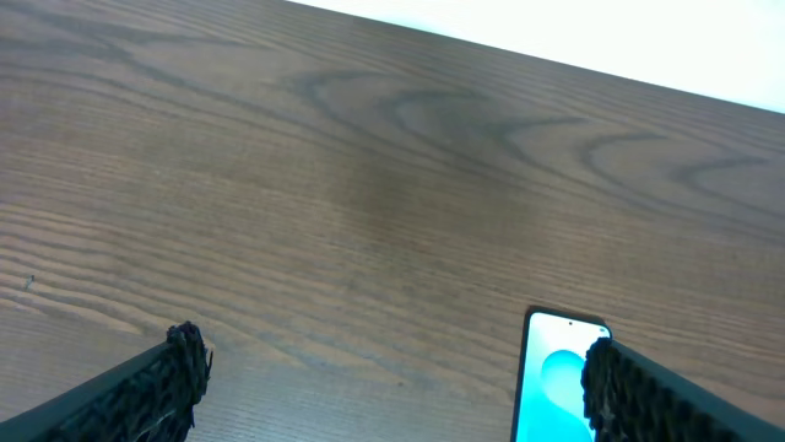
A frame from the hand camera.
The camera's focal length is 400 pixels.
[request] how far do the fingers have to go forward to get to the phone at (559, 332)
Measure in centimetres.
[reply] 19.4 centimetres
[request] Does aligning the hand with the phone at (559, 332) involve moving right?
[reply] yes
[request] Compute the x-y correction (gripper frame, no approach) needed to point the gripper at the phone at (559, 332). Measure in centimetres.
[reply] right 14.1 centimetres, down 16.3 centimetres
